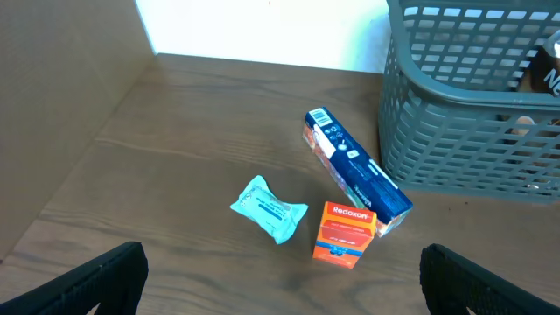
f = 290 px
how far in front of the tool tip is the orange Redoxon box at (346, 232), along the approach
Tell me briefly.
21.6 cm more.
Which side of the fingers is the blue box at (355, 170) on, and how far over? Tell me briefly.
12.9 cm right.
What is the depth gap between the gripper fingertips and the teal packet, along the approach direction only? Tell me briefly.
I'd say 33.5 cm.
Determine the axial distance between the fingertips and the blue box at (355, 170). Tell me briefly.
36.7 cm along the approach axis.
Need the left-right offset of the orange Redoxon box at (346, 232) wrt the fingertips. Tell me briefly.
Close to 8.3 cm right.
